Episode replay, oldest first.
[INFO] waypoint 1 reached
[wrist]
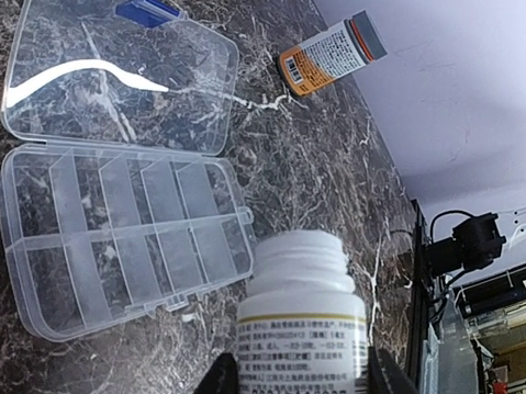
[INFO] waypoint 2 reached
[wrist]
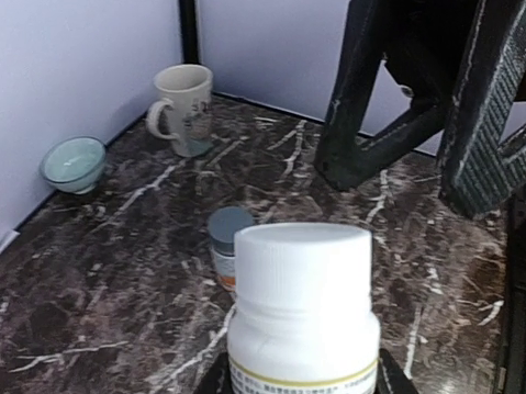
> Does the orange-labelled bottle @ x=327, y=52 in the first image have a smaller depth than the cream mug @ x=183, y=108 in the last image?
yes
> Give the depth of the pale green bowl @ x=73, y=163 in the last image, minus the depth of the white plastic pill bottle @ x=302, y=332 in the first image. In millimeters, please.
481
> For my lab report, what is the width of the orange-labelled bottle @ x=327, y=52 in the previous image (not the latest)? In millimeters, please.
50
